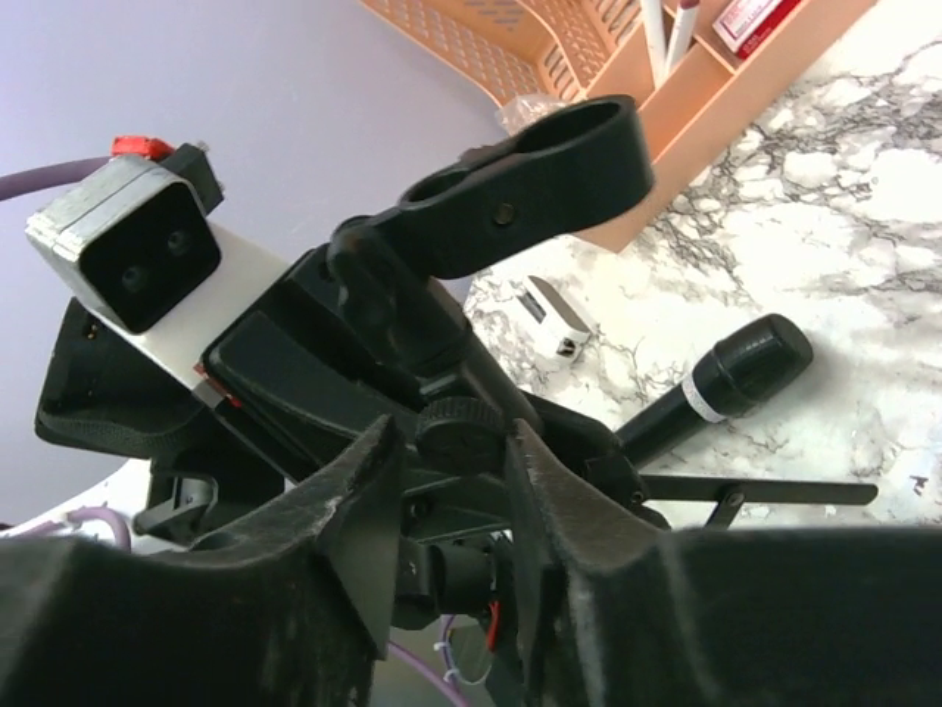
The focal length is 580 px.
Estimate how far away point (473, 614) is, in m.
0.541
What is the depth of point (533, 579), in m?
0.074
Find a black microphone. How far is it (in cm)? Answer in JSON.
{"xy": [754, 364], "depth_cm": 33.1}
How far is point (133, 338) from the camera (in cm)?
18.8
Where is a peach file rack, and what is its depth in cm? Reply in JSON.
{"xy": [570, 50], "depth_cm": 49.2}
